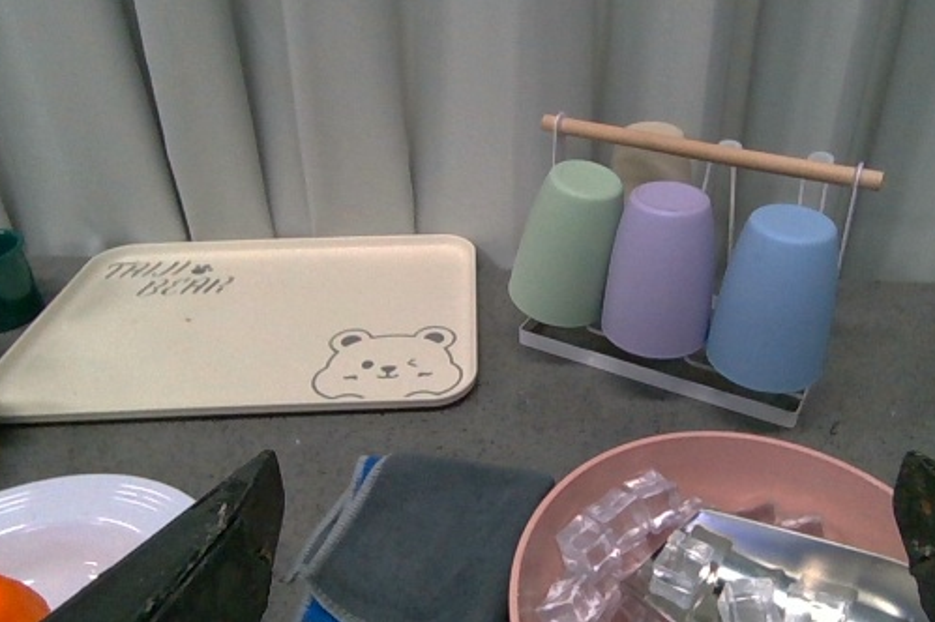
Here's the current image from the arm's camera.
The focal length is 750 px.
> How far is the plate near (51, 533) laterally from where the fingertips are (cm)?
27.5 left
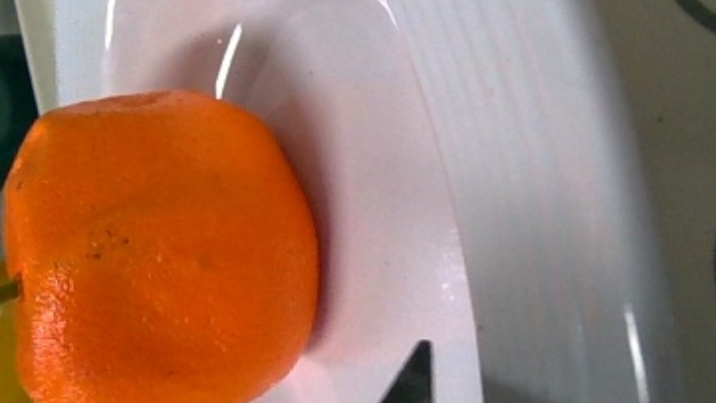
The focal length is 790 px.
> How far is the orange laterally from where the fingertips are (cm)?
5.5 left
